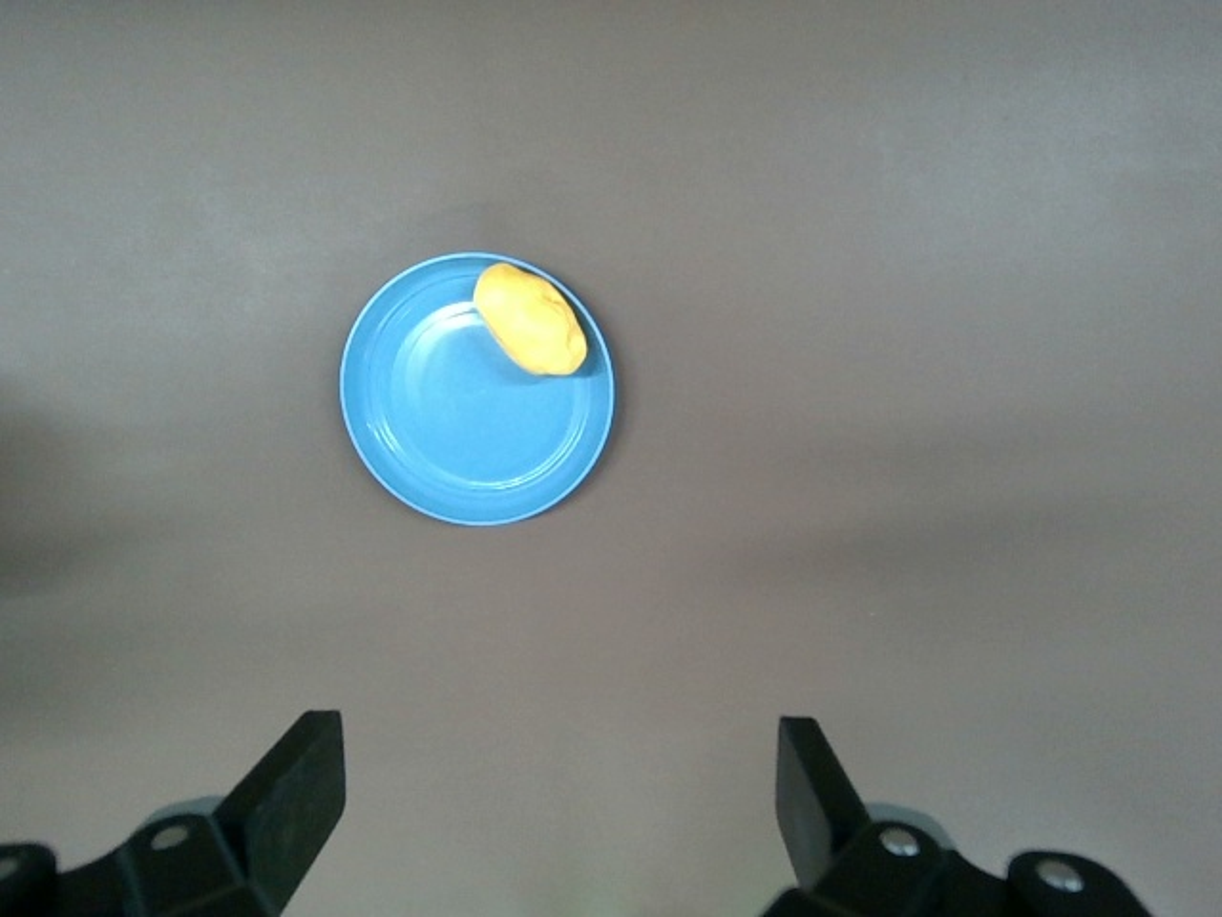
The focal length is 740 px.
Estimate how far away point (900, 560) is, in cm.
58.8
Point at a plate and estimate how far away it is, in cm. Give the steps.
Position in the image: (478, 440)
Edges: (340, 388), (613, 388)
Apparent size = 613 − 340 = 273 px
True size ≈ 19.9 cm
Depth = focal length × true size ÷ apparent size = 740 × 19.9 ÷ 273 = 53.9 cm
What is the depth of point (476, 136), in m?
0.52
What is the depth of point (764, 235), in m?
0.54
